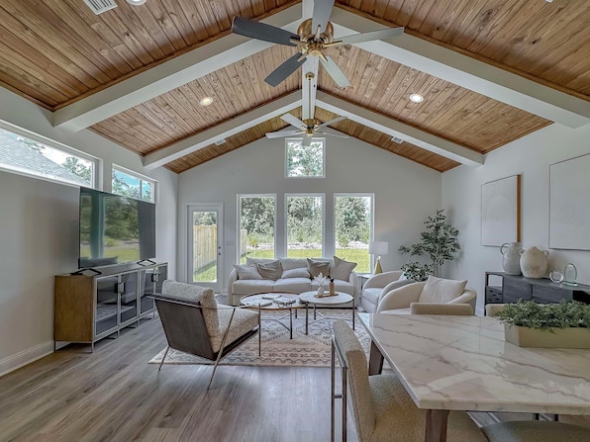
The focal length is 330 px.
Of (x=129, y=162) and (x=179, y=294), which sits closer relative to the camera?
(x=179, y=294)

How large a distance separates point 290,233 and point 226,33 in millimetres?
4323

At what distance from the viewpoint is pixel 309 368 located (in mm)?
3277

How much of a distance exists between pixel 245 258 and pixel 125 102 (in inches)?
162

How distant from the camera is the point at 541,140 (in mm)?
4115

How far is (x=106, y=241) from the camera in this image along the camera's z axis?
13.7 feet

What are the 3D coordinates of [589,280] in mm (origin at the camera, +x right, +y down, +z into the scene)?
(3009, 607, 3331)

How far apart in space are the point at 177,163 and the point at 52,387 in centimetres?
469

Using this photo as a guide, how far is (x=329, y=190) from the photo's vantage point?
23.4 ft

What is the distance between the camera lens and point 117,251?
14.4ft

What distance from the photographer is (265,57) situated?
14.1 feet

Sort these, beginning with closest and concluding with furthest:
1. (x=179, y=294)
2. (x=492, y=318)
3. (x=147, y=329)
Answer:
1. (x=492, y=318)
2. (x=179, y=294)
3. (x=147, y=329)

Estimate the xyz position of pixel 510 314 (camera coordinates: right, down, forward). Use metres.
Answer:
(0.96, 0.42, 1.46)

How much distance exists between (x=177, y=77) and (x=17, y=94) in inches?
58.9

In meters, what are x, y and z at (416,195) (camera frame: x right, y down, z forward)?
(2.59, -0.55, 7.05)

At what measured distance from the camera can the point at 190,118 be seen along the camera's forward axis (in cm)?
525

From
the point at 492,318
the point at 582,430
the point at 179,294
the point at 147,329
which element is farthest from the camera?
the point at 147,329

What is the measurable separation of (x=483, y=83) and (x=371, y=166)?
369cm

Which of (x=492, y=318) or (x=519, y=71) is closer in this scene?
(x=492, y=318)

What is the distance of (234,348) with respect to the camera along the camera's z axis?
10.2 feet

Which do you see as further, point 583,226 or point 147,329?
point 147,329

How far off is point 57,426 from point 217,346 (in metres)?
1.17

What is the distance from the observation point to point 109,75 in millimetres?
3604
